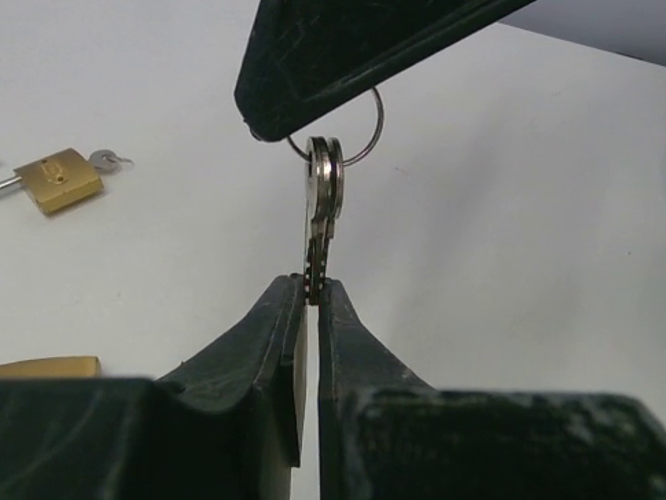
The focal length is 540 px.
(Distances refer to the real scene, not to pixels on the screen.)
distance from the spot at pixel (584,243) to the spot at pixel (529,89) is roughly 192 mm
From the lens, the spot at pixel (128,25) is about 515 mm away.
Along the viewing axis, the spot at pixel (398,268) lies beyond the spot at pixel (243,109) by 219 mm.
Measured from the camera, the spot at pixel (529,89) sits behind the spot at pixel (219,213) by 135 mm.
